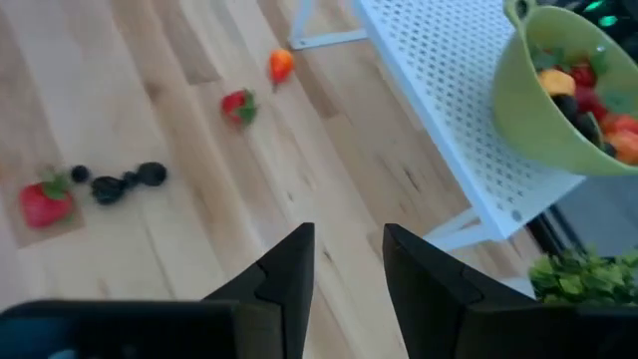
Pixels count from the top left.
Question: If the green colander were slid straight up to the top edge of the photo, would it still be in the right half?
Answer: yes

Question: Which edge of the image, left or right, is the gripper closer to than the green colander is?
Answer: left

Question: Assuming they are the same real size, which would fill more of this camera's frame, the strawberry seen at column 237, row 103 or the green colander?
Answer: the green colander

